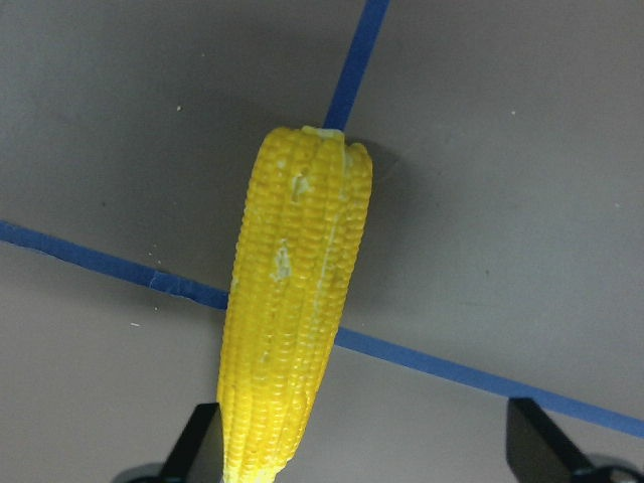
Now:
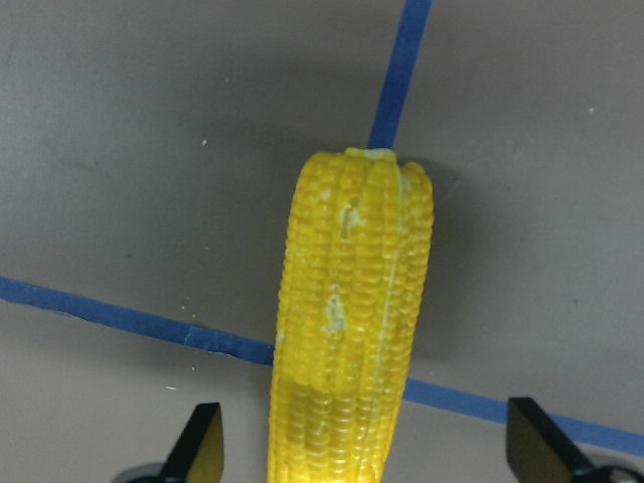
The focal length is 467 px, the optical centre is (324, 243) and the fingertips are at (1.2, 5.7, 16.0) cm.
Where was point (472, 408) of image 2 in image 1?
[395, 355]
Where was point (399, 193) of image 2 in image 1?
[343, 168]
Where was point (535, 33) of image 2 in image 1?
[474, 42]
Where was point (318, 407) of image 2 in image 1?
[263, 339]
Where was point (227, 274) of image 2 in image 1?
[192, 226]
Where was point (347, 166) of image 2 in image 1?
[301, 141]
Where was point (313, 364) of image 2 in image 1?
[261, 304]
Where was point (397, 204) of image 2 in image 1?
[340, 177]
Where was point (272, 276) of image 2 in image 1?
[231, 231]
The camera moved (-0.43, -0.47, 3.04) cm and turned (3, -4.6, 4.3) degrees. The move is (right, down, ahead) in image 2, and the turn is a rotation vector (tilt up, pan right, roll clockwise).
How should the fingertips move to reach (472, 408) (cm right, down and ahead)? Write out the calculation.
Same point in image 1: (395, 355)
Lens distortion: small
Corrected for the turn = (395, 355) rotated by (-3, 4.6, -4.3) degrees = (445, 376)
Shift in y = 376 - 408 = -32 px
Pixels from centre = 376 - 243 = 133 px
Depth = (focal length × move down - pixels from centre × move ahead) / shift = (467 × (-0.47) - 133 × 3.04) / (-32) = (-219.49 - 404.32) / (-32) = -623.81 / (-32) = 19.5 cm
Right of the camera = (x - centre x) × depth / focal length = (472 - 324) × 19.5 / 467 = 6.2 cm
Down from the camera = (y - centre y) × depth / focal length = (408 - 243) × 19.5 / 467 = 6.9 cm
Offset = (right, down, depth) - fingertips = (6.2, 6.9, 19.5) - (1.2, 5.7, 16.0) = (5.0, 1.2, 3.5) cm
Between the fingers? no
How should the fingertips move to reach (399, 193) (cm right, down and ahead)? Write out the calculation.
Same point in image 1: (343, 168)
Lens distortion: small
Corrected for the turn = (343, 168) rotated by (-3, 4.6, -4.3) degrees = (376, 190)
Shift in x = 376 - 399 = -23 px
Pixels from centre = 376 - 324 = 52 px
Depth = (focal length × move right - pixels from centre × move ahead) / shift = (467 × (-0.43) - 52 × 3.04) / (-23) = (-200.81 - 158.08) / (-23) = -358.89 / (-23) = 15.6 cm
Right of the camera = (x - centre x) × depth / focal length = (399 - 324) × 15.6 / 467 = 2.5 cm
Down from the camera = (y - centre y) × depth / focal length = (193 - 243) × 15.6 / 467 = -1.7 cm
Offset = (right, down, depth) - fingertips = (2.5, -1.7, 15.6) - (1.2, 5.7, 16.0) = (1.3, -7.4, -0.4) cm
Between the fingers? no
